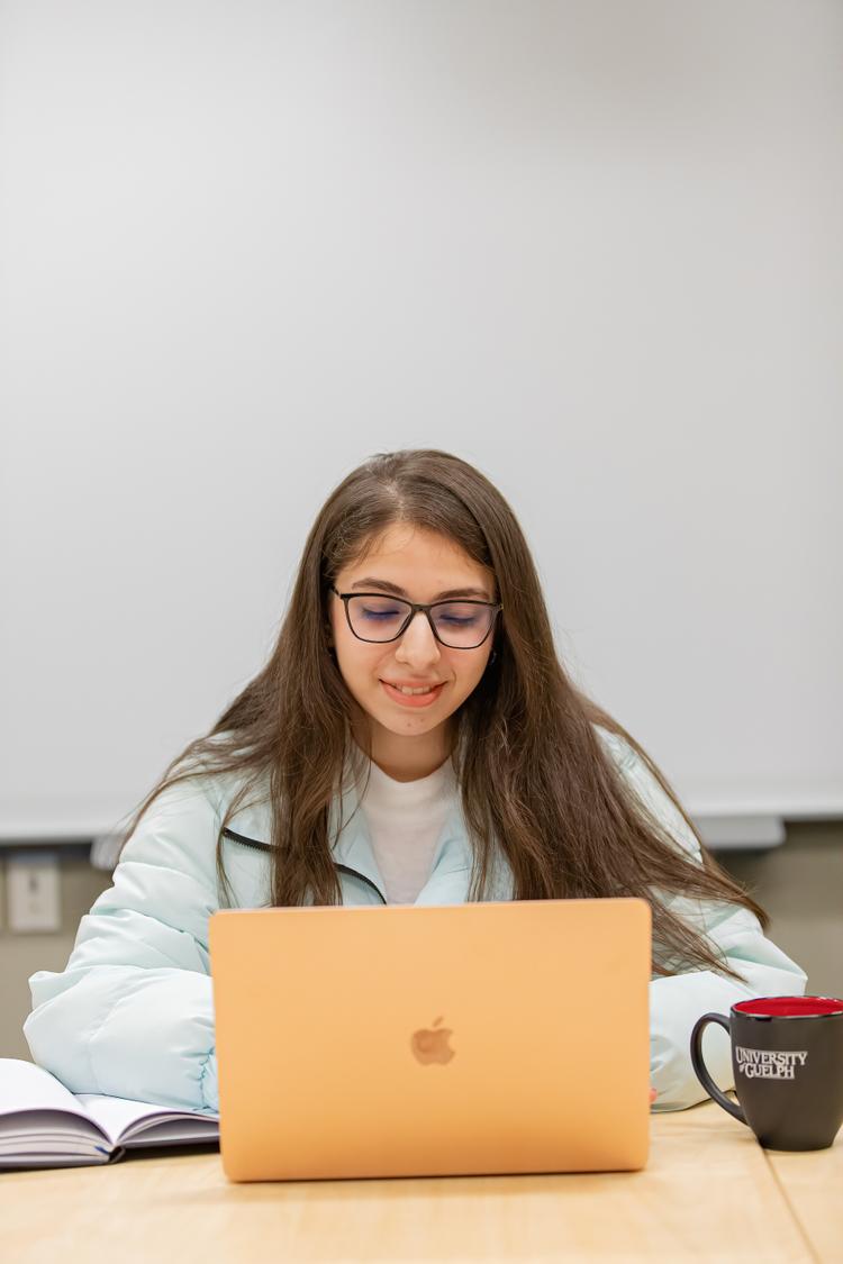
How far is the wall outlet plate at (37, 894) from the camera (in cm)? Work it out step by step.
Endpoints: (33, 855), (33, 934)
Physical size ~ 13.9 cm
Apparent size = 934 - 855 = 79 px
Focal length ~ 1360 px
Depth = focal length * physical size / apparent size = 1360 * 13.9 / 79 = 239.3 cm
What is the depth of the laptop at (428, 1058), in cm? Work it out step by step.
Endpoints: (215, 1044), (650, 1033)
Physical size ~ 29.3 cm
Apparent size = sqrt((650 - 215)**2 + (1044 - 1033)**2) = 435 px
Depth = focal length * physical size / apparent size = 1360 * 29.3 / 435 = 91.6 cm
